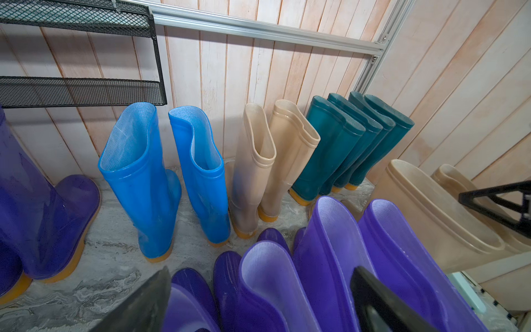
Q: Left or right of the gripper: the purple rain boot at (x=47, y=216)?
A: Left
Q: Going 420 millimetres along the direction the fingers point: short of the purple rain boot at (x=47, y=216) still? Answer yes or no.
A: No
